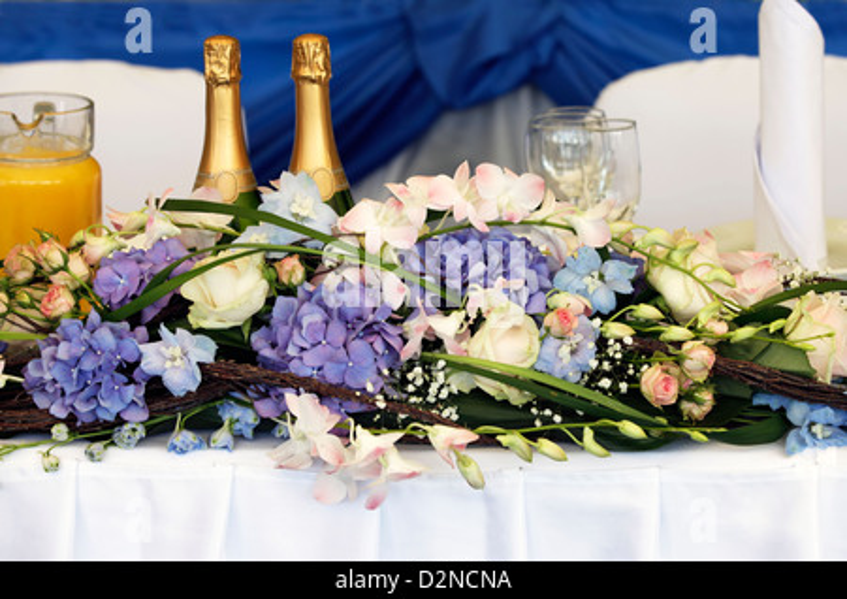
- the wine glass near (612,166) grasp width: 0.06 metres.
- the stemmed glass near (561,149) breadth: 0.06 metres.
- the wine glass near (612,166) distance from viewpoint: 1.67 metres.
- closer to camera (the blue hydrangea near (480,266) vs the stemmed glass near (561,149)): The blue hydrangea.
